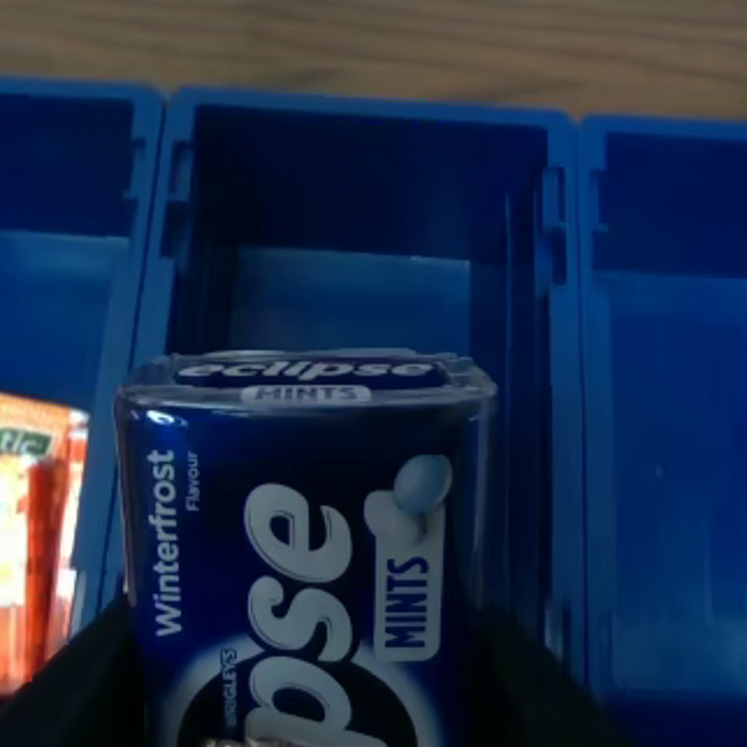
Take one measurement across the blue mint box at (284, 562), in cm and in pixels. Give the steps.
Physical size ~ 3.6 cm
Endpoints: (128, 562), (481, 562)
Size in the image = 481 - 128 = 353 px
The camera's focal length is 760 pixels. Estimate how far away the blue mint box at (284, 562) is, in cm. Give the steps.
Distance = focal length * physical size / size in the image = 760 * 3.6 / 353 = 7.8 cm
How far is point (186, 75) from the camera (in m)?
0.279
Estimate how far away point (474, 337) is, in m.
0.246
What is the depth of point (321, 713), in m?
0.077
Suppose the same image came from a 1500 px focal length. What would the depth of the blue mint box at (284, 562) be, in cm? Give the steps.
Distance = focal length * physical size / size in the image = 1500 * 3.6 / 353 = 15.3 cm
